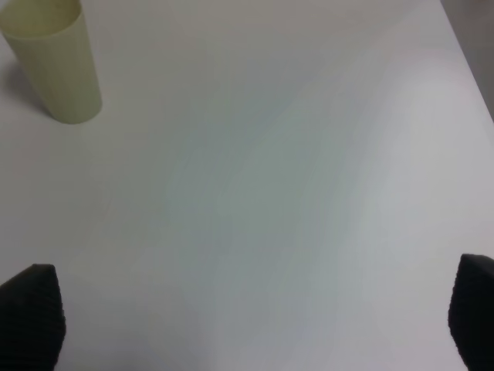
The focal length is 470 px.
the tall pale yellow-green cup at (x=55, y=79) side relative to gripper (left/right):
left
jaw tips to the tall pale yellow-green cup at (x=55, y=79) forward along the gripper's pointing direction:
32.2 cm
